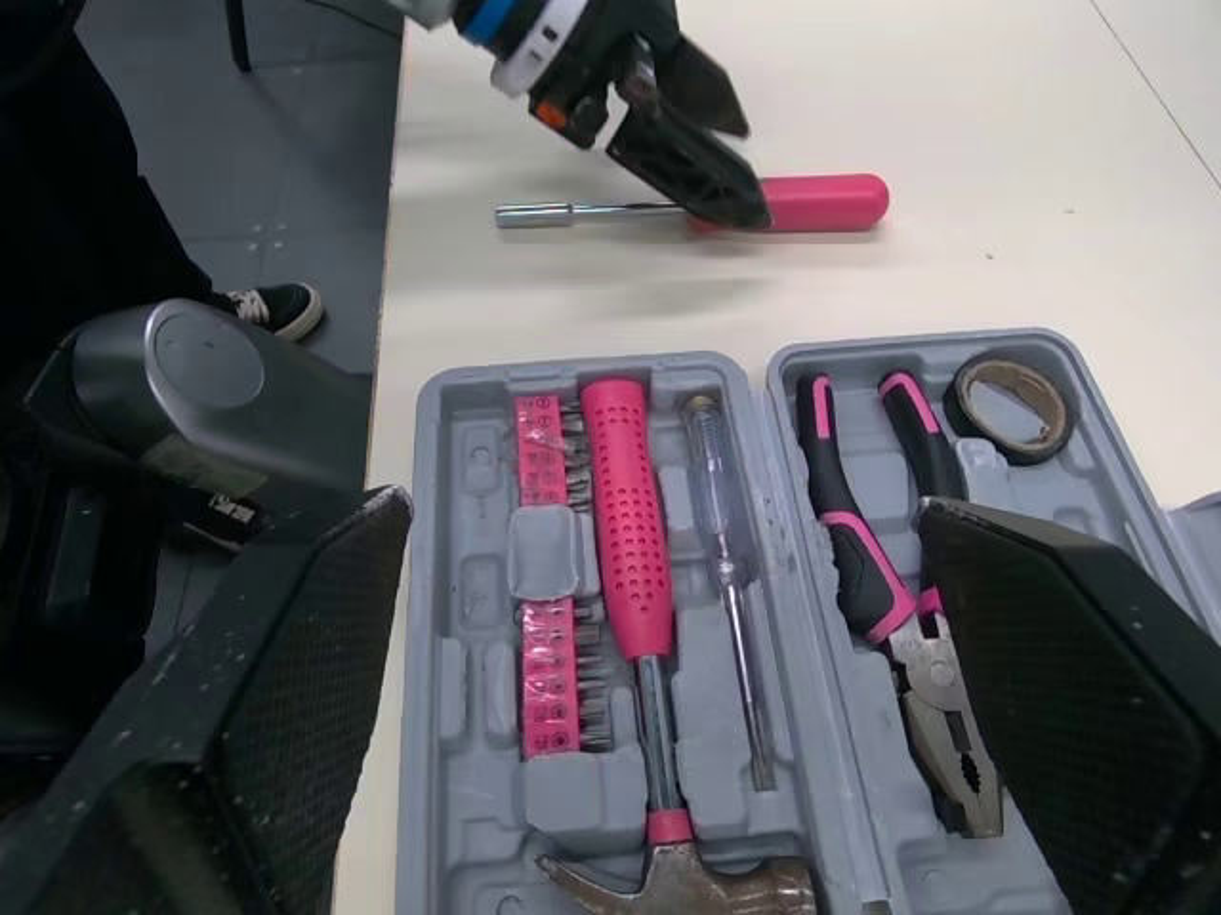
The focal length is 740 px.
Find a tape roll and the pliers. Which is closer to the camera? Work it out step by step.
Tape roll: at (989, 372), depth ≈ 28.2 cm
Pliers: at (901, 620), depth ≈ 22.9 cm
Compare the depths: 22.9 < 28.2
Closer to the camera: pliers
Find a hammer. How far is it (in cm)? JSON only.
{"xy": [680, 887], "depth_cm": 19.7}
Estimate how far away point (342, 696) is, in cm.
7.6
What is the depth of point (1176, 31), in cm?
41.5
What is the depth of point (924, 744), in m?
0.216
